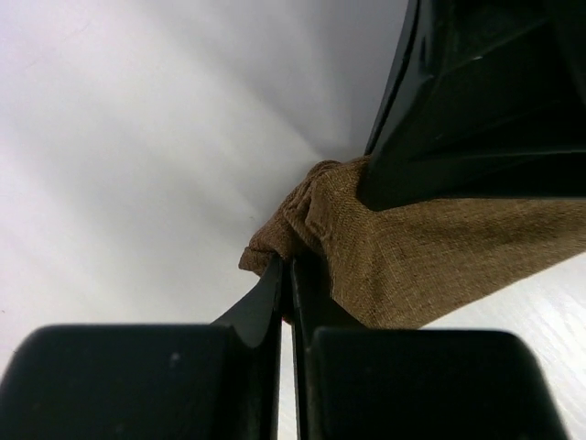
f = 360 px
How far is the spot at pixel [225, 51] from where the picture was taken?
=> Roughly 15.0 centimetres
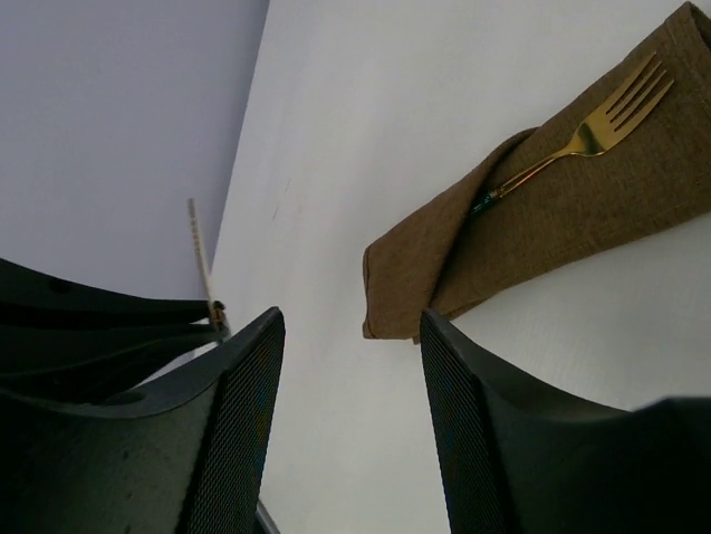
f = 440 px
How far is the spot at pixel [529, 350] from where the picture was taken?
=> Roughly 26.0 centimetres
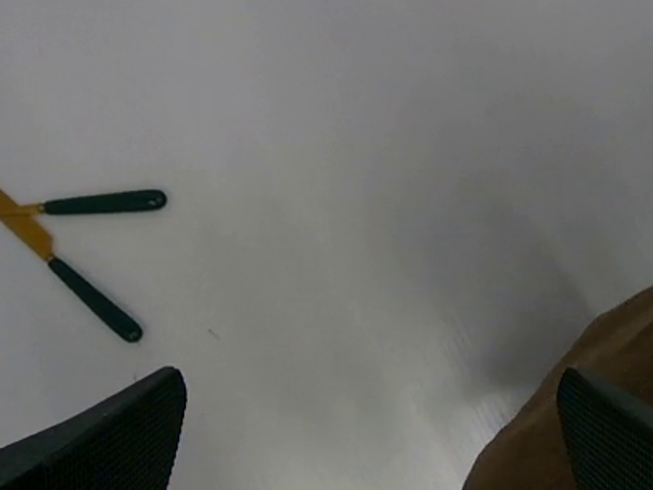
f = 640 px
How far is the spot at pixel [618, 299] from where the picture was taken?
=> Roughly 42.4 centimetres
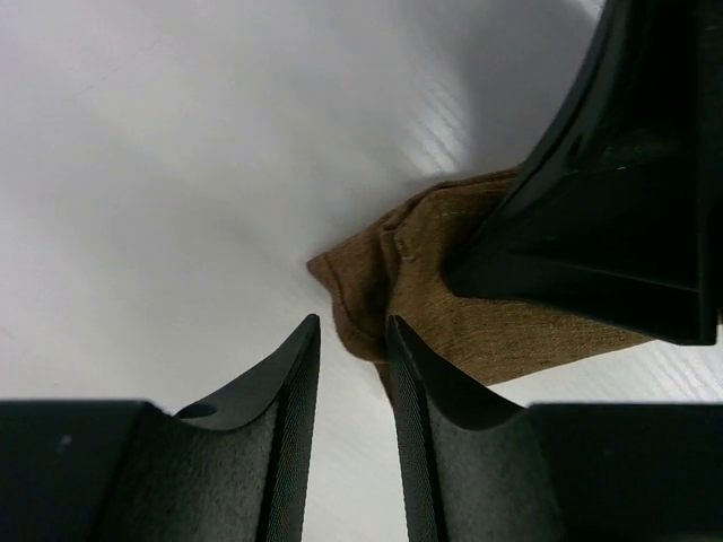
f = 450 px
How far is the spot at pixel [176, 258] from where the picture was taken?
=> Roughly 18.4 centimetres
